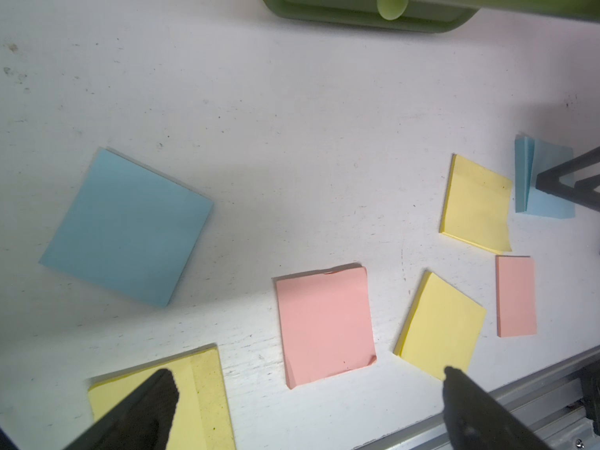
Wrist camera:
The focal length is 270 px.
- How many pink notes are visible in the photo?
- There are two pink notes.
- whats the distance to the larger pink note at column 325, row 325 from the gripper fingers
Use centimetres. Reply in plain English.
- 11.7 cm from the fingertips.
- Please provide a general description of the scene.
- Blue, yellow and pink pieces of paper resembling sticky notes are spread across a pale, slightly marked surface. Part of a green object is visible at the top, and dark gripper-like parts intrude at the lower edge. A metallic rail runs along the lower right.
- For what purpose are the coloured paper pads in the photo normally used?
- Writing short notes or reminders
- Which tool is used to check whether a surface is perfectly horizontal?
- A spirit level
